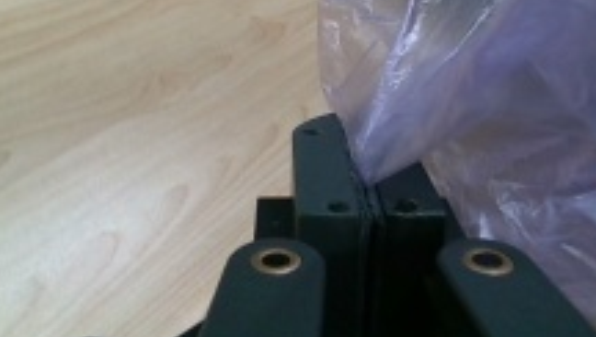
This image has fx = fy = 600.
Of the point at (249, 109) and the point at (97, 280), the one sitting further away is the point at (249, 109).
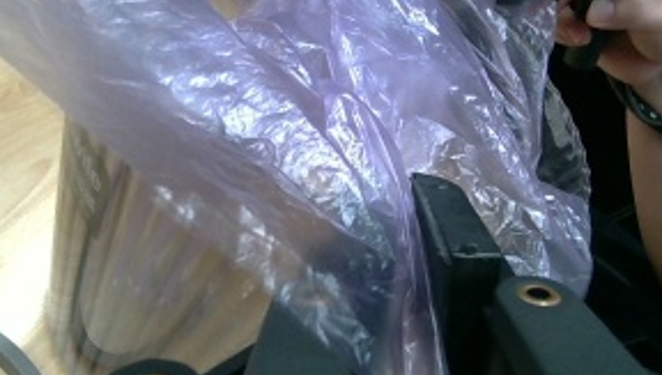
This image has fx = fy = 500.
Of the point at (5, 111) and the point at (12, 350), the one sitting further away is the point at (5, 111).
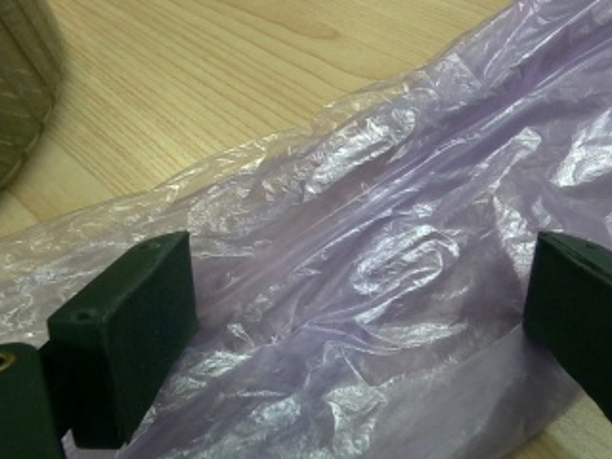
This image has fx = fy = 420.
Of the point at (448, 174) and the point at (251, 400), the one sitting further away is the point at (448, 174).
